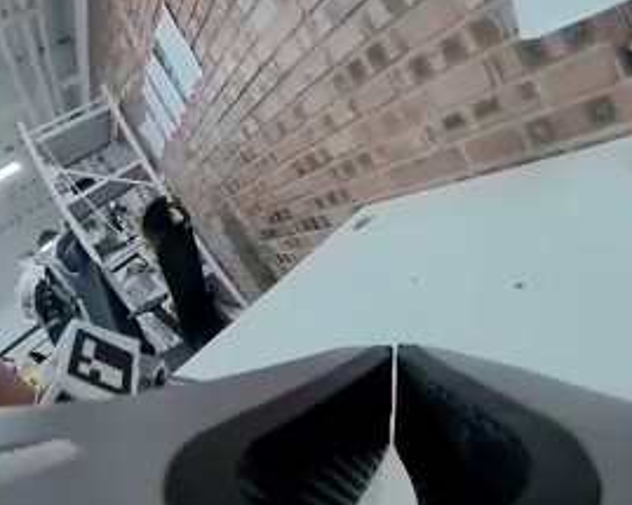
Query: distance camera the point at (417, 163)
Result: Its depth is about 680 millimetres.
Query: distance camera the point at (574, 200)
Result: Its depth is about 338 millimetres.
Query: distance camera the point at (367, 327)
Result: Its depth is about 419 millimetres.
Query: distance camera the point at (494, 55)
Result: Its depth is about 422 millimetres.
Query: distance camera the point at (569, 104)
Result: Its depth is about 387 millimetres.
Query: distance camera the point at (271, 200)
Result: Its depth is about 1299 millimetres.
